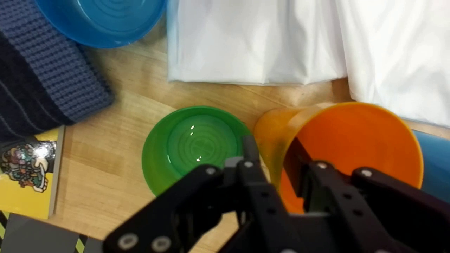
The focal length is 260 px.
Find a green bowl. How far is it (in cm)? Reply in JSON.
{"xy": [194, 139], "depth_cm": 30.3}
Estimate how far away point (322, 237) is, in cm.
8.4
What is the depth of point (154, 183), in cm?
27.1
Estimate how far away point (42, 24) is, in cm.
23.0
